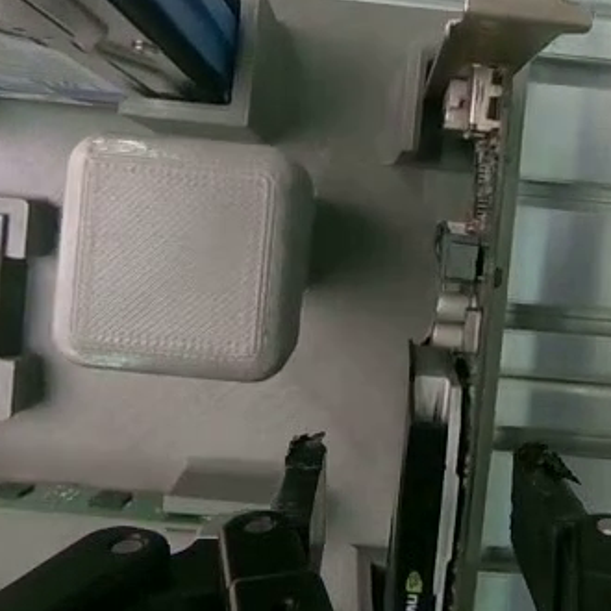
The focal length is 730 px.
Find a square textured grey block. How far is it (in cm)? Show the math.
Location: (182, 254)
Edge pixels: (59, 246), (306, 268)
Apparent size = √((306 - 59)² + (268 - 246)²) = 248 px
Physical size ≈ 3.0 cm
Distance from the camera = focal length × physical size / apparent size = 730 × 3.0 / 248 = 8.8 cm
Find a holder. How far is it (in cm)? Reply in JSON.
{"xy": [404, 108], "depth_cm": 18.8}
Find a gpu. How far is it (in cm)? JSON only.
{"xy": [461, 326], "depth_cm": 15.8}
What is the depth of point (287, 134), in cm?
22.6
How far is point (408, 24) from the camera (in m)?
0.228
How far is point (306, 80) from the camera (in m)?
0.227
